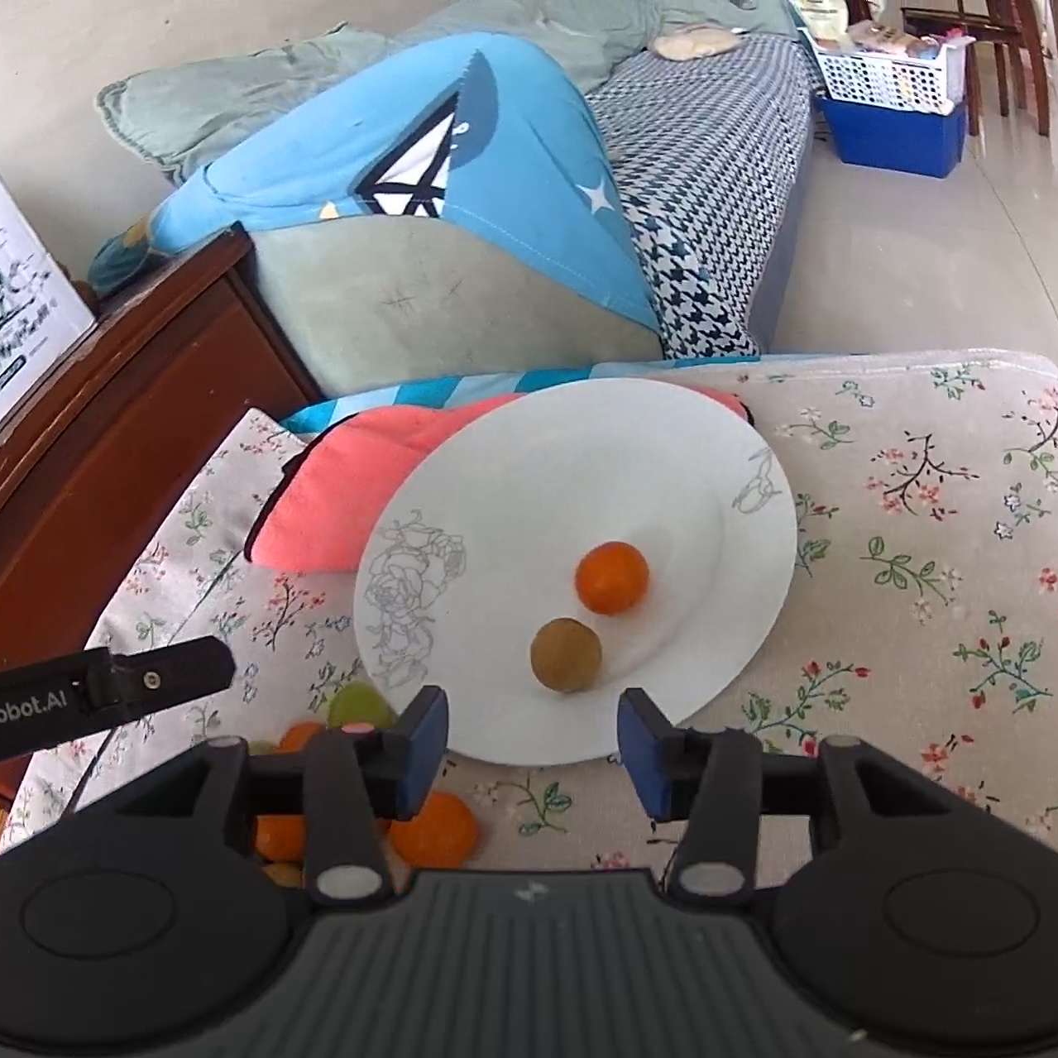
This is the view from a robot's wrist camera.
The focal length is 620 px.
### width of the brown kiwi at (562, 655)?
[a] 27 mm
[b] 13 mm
a

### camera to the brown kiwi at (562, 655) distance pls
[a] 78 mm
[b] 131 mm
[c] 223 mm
c

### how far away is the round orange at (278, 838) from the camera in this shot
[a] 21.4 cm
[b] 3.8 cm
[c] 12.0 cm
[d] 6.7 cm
a

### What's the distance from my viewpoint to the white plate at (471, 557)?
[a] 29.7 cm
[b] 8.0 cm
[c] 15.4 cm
a

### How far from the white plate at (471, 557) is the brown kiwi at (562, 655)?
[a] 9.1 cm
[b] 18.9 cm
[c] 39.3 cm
a

